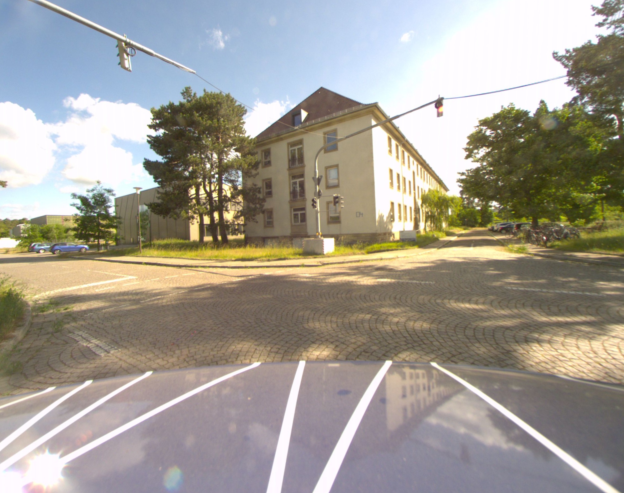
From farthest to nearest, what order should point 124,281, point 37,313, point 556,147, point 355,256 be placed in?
point 556,147 > point 355,256 > point 124,281 > point 37,313

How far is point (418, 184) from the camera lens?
3942 cm

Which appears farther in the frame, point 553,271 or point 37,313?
point 553,271

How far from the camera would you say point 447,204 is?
118ft

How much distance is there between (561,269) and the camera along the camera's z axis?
9.06 meters

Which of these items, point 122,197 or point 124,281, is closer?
point 124,281

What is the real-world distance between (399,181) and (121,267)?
2761 centimetres

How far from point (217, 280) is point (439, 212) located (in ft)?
117

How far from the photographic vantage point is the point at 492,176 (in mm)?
24892

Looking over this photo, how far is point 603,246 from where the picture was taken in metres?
12.5

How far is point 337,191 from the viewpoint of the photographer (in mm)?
24468

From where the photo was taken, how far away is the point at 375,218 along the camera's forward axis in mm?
22708

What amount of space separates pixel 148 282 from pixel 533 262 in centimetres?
1534

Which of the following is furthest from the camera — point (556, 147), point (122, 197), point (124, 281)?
point (122, 197)

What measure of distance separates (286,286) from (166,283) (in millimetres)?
4559

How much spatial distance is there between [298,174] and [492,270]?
2052 centimetres

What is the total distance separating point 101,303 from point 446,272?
411 inches

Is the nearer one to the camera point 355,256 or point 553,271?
point 553,271

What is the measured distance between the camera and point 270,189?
28992 millimetres

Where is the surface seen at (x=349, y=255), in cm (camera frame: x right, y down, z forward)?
(213, 51, 1486)

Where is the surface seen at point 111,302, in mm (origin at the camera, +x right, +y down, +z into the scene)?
(-5326, 1465, 6674)

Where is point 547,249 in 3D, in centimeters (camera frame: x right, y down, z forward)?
(1338, 13, 1511)

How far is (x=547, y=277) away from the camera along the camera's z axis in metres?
7.92
